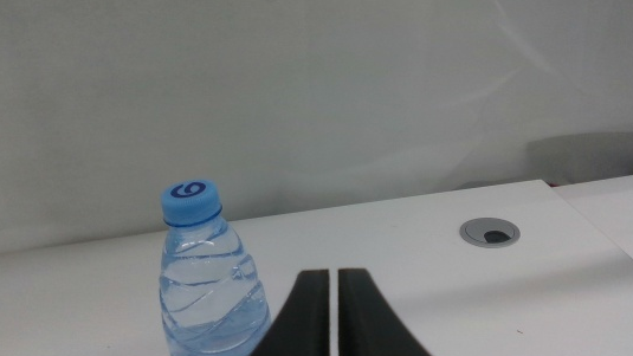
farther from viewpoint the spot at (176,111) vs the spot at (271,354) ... spot at (176,111)
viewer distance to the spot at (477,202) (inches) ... 23.7
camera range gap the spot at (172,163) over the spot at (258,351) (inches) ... 19.8
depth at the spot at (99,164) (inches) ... 22.6
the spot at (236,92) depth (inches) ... 22.3
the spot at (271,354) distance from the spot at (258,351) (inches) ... 0.2
